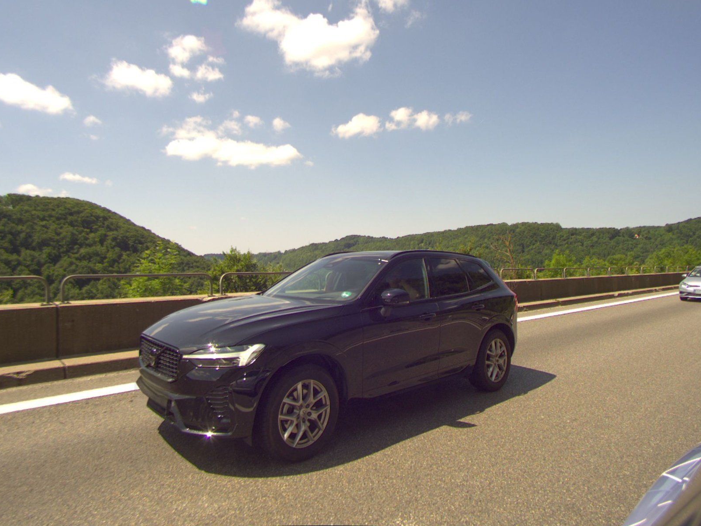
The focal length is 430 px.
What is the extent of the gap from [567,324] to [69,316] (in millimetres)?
10249

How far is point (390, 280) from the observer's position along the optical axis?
4.18 metres

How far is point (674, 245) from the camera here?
82.4m

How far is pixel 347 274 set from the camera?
18.2 feet

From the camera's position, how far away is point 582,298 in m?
16.7

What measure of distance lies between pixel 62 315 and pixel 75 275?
1.95 ft

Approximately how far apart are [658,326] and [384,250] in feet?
29.0

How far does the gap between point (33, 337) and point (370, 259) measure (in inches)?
186

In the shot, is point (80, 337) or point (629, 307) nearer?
point (80, 337)

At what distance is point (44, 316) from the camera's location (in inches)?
228

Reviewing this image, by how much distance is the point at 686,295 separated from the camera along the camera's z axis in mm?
18631

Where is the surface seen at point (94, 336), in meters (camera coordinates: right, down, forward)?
(-3.76, 1.04, 6.20)

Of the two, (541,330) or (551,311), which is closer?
(541,330)

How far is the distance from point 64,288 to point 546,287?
49.8ft

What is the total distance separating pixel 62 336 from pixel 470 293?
18.1 feet

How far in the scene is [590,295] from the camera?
1722cm

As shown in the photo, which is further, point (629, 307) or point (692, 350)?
point (629, 307)

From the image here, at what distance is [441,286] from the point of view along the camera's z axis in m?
4.74

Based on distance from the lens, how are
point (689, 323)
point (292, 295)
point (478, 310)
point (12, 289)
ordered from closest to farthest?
point (292, 295) < point (478, 310) < point (689, 323) < point (12, 289)

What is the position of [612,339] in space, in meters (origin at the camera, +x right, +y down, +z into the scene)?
(5.05, 1.42, 8.73)

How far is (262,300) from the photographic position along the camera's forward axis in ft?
13.5

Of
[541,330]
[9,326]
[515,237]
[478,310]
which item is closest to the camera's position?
[478,310]

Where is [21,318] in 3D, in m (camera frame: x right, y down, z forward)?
(-4.42, 0.72, 5.62)
